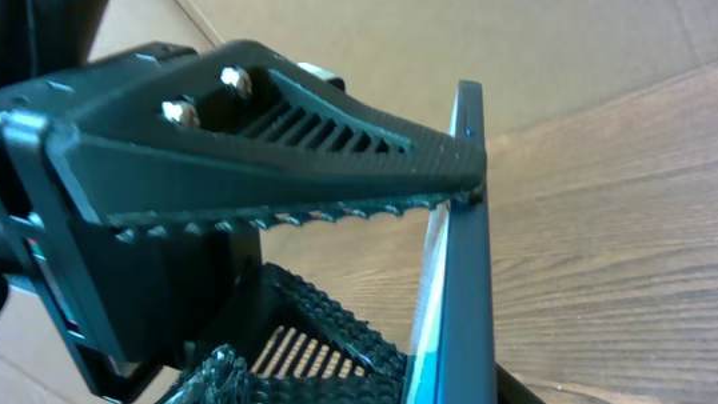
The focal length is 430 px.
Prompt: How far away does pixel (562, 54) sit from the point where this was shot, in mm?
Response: 517 millimeters

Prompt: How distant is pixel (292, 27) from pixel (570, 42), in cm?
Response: 42.4 centimeters

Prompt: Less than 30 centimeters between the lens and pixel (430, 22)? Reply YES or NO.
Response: NO

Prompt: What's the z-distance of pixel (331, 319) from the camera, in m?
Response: 0.151 meters

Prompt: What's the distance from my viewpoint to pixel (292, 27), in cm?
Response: 71.6 centimeters

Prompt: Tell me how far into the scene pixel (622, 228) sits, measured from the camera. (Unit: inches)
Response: 14.1 inches

